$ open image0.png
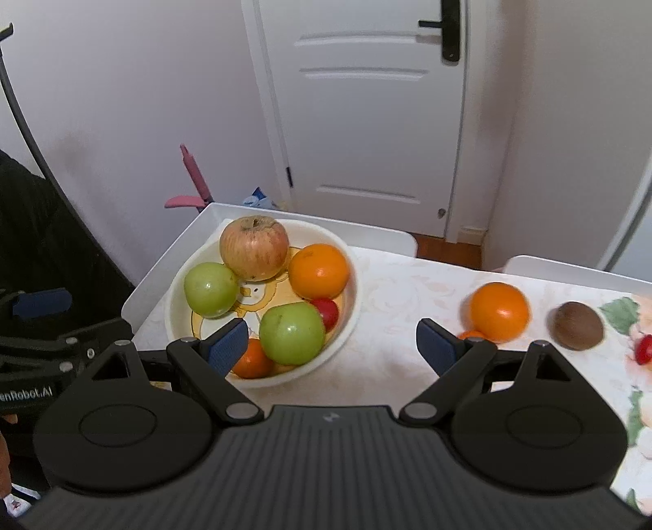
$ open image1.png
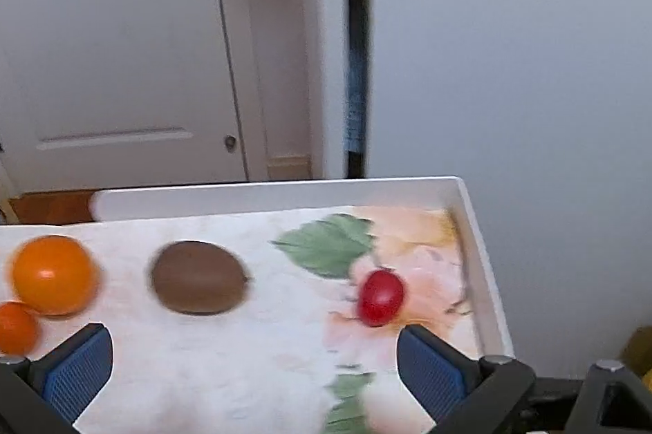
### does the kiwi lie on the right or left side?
left

